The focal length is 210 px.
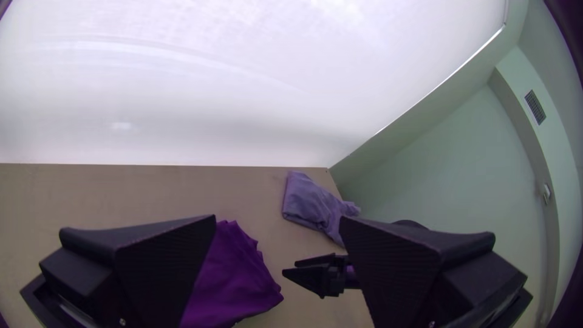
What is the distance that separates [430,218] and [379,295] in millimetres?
1927

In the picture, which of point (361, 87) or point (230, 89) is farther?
point (361, 87)

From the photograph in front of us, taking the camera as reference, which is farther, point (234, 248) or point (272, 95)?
point (272, 95)

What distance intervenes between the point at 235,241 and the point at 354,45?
490 mm

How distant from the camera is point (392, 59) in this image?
461 mm

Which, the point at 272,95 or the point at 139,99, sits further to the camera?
the point at 272,95

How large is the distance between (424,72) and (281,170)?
0.653 m

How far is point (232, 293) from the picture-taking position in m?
0.335

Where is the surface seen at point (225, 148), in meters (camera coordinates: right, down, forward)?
(-0.135, -0.052, 0.542)

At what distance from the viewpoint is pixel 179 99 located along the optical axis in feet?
1.129

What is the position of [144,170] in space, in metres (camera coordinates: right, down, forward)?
(-0.284, 0.006, 0.388)

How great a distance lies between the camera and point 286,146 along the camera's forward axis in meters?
0.678

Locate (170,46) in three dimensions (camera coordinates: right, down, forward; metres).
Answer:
(-0.158, -0.182, 0.245)

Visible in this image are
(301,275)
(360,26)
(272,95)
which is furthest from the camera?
(272,95)

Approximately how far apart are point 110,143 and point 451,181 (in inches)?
80.48

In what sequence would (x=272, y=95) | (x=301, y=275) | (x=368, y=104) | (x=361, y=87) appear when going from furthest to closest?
(x=368, y=104)
(x=361, y=87)
(x=272, y=95)
(x=301, y=275)

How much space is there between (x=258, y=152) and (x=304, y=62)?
0.319 m

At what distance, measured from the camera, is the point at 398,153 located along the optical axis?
166.4 cm

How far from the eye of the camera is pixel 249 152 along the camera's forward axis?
2.005 feet

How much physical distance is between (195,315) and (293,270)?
0.196 meters

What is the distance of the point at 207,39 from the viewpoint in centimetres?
26.5

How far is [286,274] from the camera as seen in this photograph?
0.305m

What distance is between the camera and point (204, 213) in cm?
43.2
